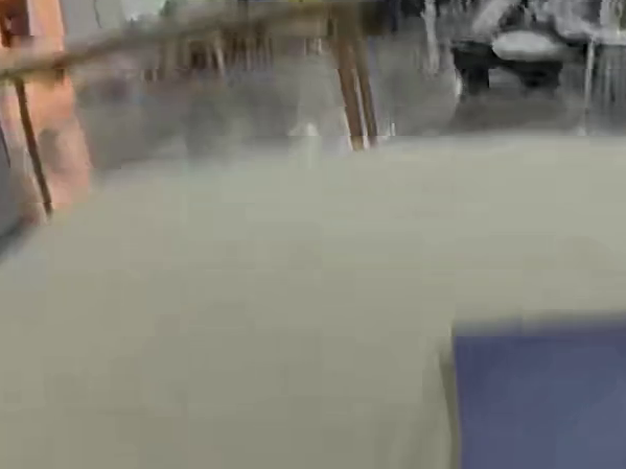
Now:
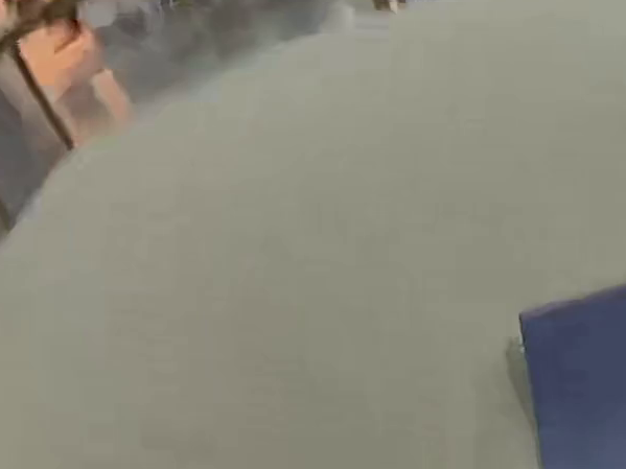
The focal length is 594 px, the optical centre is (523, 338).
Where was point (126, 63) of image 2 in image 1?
[99, 126]
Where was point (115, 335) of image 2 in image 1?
[151, 326]
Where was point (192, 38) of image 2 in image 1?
[174, 119]
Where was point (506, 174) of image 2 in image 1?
[456, 273]
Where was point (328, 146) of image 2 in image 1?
[328, 235]
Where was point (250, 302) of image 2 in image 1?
[269, 320]
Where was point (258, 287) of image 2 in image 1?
[275, 312]
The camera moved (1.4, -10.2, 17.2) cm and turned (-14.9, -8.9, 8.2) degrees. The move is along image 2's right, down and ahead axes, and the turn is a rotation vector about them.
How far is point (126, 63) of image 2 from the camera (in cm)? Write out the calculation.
Match in image 1: (99, 126)
Lens distortion: too large to triangulate
Depth ~ 399.3 cm
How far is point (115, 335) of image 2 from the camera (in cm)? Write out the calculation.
Match in image 1: (151, 326)
Lens distortion: too large to triangulate
Depth ~ 38.0 cm
